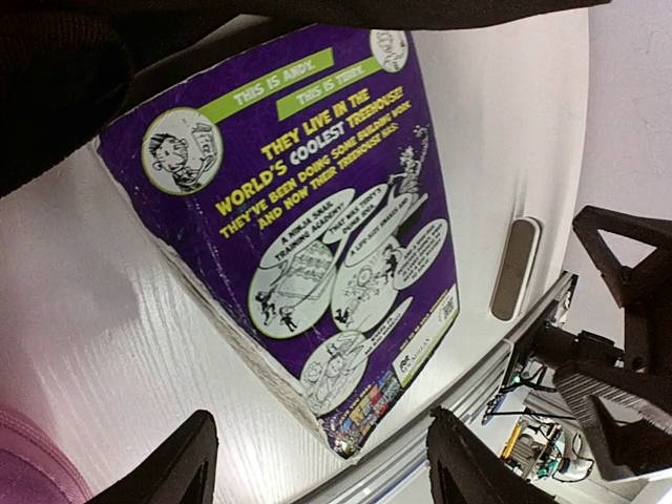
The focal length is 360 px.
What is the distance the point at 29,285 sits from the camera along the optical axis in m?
0.086

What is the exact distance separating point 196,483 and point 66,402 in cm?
6.8

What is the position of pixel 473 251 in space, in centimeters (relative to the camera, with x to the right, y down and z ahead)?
(11.6, 0.5, 26.8)

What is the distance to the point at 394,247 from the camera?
157 millimetres

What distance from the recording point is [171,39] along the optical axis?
87 millimetres

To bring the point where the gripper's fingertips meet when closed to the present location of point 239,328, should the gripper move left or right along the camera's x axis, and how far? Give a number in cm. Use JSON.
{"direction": "left", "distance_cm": 2.9}

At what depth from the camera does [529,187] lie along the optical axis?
1.063 feet

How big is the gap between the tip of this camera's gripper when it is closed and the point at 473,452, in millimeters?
42

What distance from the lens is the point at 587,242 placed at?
16.2cm

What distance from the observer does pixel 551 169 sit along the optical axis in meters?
0.369

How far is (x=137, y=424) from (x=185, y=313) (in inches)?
2.22

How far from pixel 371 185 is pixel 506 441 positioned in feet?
3.051

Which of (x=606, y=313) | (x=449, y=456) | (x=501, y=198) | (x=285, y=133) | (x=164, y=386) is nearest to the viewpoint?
(x=449, y=456)

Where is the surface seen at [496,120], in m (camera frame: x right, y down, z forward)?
(0.129, -0.096, 0.241)

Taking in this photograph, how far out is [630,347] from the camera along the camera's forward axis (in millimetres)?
147

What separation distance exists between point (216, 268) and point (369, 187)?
0.215 feet

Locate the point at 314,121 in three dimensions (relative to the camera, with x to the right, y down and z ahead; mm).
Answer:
(-4, -40, 110)

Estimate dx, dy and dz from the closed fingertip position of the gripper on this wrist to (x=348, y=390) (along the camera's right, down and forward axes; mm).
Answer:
(10, 17, 68)

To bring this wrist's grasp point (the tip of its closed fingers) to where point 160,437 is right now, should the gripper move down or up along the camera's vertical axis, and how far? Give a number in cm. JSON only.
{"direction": "down", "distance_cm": 3.4}

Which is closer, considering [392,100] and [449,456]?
[449,456]

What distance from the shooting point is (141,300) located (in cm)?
11.4

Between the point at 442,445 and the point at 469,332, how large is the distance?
26.1 cm

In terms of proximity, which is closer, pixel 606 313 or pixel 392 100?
pixel 392 100

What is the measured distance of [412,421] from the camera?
0.296 m

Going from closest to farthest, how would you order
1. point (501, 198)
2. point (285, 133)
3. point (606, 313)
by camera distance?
point (285, 133) < point (501, 198) < point (606, 313)

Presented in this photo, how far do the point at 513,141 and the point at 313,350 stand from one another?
0.251 m
